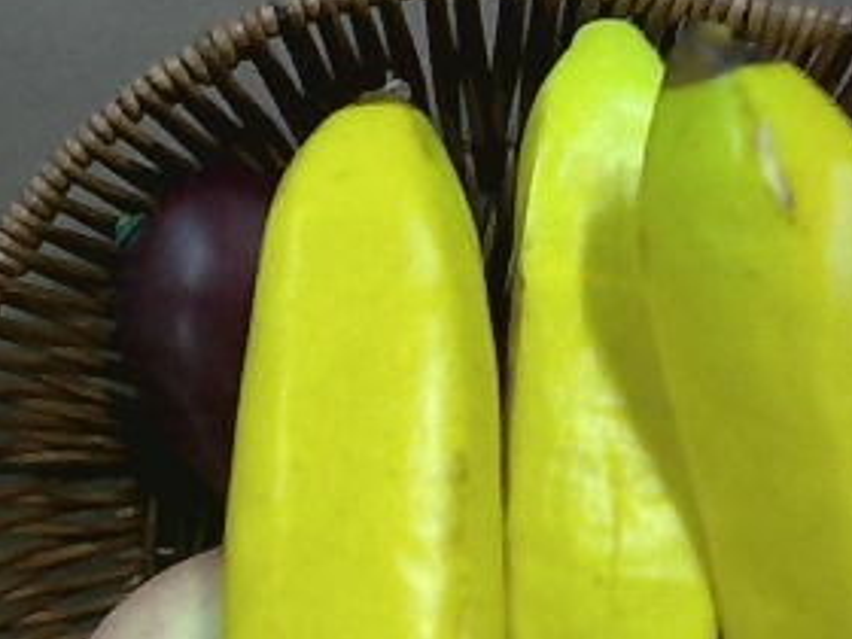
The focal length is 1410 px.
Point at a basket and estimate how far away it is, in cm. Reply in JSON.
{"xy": [25, 518], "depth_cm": 28.4}
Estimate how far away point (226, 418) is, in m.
0.25
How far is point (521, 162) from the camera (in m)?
0.25
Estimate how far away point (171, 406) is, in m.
0.26
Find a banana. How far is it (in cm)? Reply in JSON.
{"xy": [366, 506], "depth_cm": 20.3}
